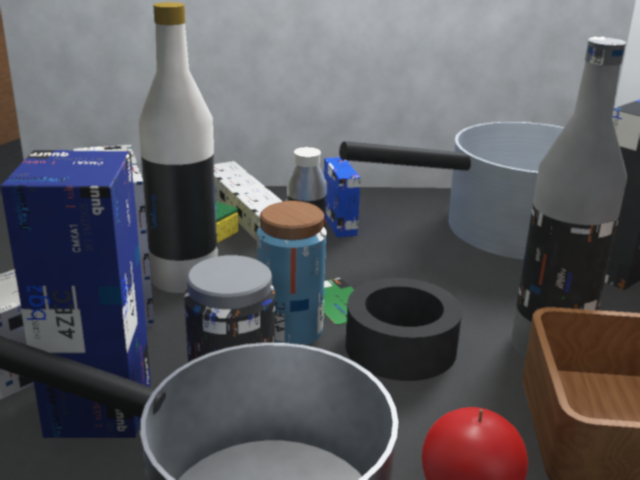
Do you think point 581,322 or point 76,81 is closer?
point 581,322

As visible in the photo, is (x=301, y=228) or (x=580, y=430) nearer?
(x=580, y=430)

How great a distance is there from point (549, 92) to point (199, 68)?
0.599 metres

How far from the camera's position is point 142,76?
1.277 m

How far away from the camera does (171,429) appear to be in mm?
556

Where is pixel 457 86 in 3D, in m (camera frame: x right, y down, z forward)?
(0.235, -0.263, 1.304)

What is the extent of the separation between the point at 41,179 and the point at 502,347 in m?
0.463

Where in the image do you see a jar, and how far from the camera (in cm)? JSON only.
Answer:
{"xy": [294, 268], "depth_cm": 70.2}

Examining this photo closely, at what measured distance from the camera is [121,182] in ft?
1.844

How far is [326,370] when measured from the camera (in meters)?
0.581

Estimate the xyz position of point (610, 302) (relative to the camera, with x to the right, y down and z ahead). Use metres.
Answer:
(0.322, 0.069, 0.845)

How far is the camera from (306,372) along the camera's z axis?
59.0cm

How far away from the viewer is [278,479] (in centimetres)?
58.2

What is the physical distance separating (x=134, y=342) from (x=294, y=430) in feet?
0.484

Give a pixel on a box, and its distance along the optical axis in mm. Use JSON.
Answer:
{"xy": [79, 278], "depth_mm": 558}

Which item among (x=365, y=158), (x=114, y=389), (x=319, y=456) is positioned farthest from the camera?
(x=365, y=158)

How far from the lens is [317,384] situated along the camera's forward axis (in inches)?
23.25

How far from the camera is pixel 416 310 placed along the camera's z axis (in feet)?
2.542

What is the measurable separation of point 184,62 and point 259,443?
1.243 feet
